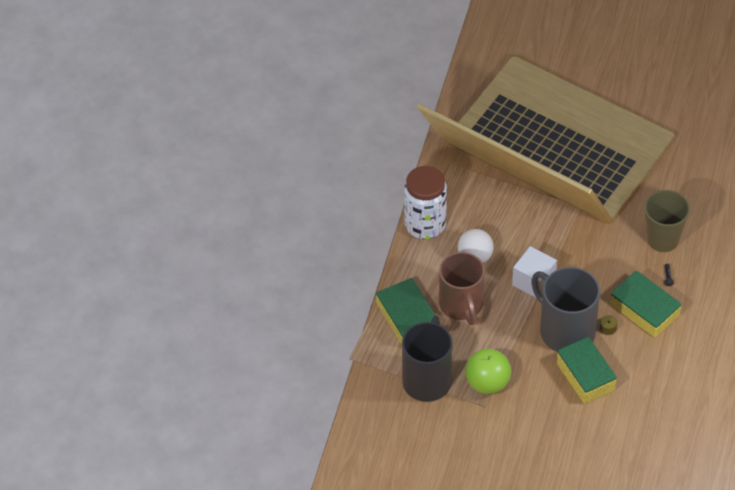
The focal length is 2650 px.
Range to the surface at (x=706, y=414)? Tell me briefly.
4.06 metres, roughly.
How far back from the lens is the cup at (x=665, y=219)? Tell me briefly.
Roughly 4.26 metres from the viewpoint.
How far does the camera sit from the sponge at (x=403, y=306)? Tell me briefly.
Around 4.15 metres.
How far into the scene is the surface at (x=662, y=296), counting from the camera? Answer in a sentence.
Its depth is about 4.15 metres.
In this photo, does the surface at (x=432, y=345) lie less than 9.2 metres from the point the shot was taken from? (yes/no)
Yes.
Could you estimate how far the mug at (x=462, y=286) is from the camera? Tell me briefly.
Depth: 4.20 metres.
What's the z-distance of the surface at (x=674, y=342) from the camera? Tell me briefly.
Roughly 4.14 metres.
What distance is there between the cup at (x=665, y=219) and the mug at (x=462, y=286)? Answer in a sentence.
It's about 0.35 metres.
